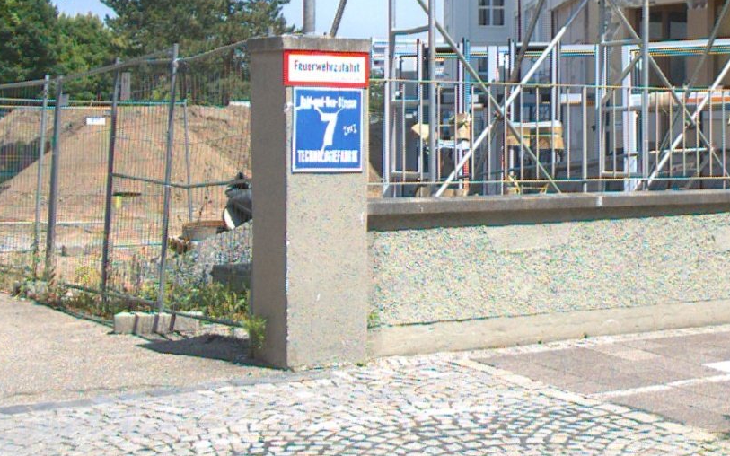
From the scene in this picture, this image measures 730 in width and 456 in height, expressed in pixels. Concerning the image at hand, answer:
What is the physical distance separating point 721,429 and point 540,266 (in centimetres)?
270

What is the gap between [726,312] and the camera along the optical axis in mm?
10892

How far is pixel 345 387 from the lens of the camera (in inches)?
339

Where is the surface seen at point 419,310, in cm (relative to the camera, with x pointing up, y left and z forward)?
(-51, -36, 951)

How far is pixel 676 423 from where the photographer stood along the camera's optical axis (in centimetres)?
768

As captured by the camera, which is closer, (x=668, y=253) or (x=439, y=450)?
(x=439, y=450)

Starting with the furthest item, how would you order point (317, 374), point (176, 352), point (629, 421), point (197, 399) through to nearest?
point (176, 352) → point (317, 374) → point (197, 399) → point (629, 421)

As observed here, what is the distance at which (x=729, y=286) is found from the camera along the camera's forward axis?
1092 centimetres

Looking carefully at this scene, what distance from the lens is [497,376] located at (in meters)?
8.94

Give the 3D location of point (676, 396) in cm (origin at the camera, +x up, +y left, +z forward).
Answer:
(-93, -179, 830)

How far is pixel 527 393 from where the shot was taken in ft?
27.5

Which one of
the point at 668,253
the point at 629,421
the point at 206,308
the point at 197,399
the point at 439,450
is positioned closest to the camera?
the point at 439,450

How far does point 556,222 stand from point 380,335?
5.16 feet

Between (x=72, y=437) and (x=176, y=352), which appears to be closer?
(x=72, y=437)

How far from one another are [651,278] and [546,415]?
299 centimetres

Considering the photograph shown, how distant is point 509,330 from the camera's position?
32.4ft

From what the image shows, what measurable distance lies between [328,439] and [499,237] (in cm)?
295

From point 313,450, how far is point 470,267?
9.64ft

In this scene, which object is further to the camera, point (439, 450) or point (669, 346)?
point (669, 346)

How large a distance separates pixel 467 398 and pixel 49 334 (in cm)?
391

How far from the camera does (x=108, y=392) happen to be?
27.8ft

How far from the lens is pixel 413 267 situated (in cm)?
945

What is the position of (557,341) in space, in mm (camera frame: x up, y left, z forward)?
(-753, -1335, 10054)
